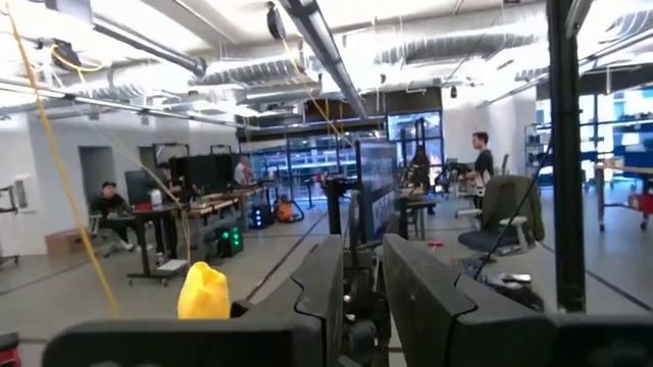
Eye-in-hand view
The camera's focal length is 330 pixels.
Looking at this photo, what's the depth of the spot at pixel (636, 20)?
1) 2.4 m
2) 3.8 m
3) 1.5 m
2
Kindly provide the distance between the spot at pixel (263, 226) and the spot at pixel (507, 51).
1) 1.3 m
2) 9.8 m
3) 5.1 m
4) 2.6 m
3
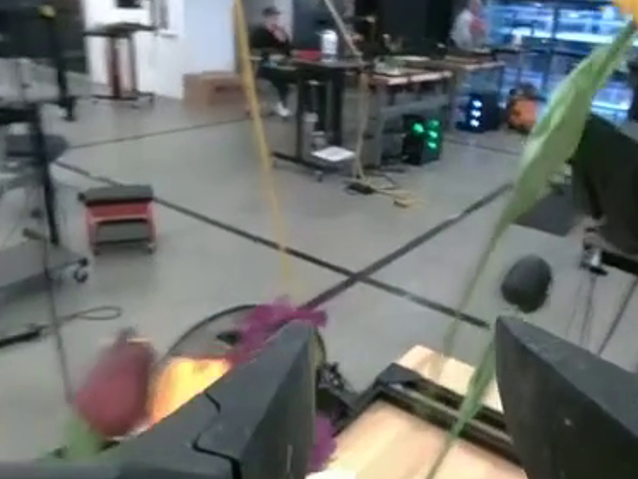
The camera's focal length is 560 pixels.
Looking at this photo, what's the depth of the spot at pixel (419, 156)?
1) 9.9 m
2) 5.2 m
2
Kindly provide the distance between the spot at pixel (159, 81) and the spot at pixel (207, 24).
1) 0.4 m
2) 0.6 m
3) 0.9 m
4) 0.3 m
3
